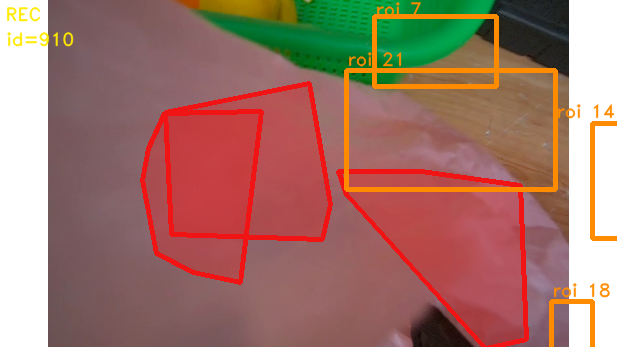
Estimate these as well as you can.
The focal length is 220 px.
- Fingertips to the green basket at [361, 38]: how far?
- 5.0 inches
